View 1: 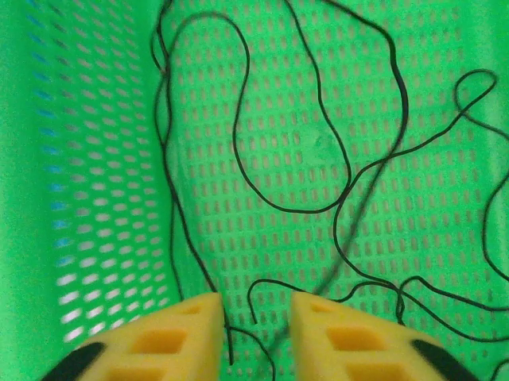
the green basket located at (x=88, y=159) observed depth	137 millimetres.
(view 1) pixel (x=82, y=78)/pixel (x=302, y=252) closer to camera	Pixel (x=82, y=78).
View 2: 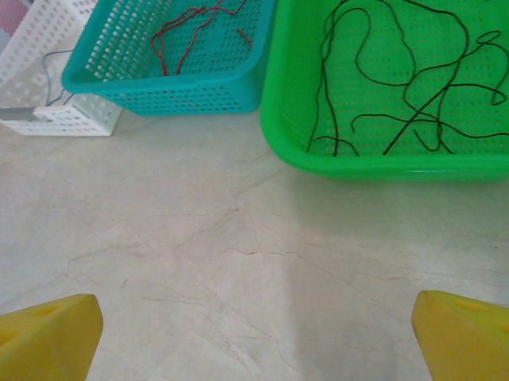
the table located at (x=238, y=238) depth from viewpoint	345 millimetres.
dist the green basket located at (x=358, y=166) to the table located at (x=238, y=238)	161 millimetres.
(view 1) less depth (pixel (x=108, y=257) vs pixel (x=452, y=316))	Pixel (x=108, y=257).
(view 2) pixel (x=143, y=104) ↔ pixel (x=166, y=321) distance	262 millimetres.
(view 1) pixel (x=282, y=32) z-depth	186 millimetres.
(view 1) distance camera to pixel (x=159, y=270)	176 millimetres.
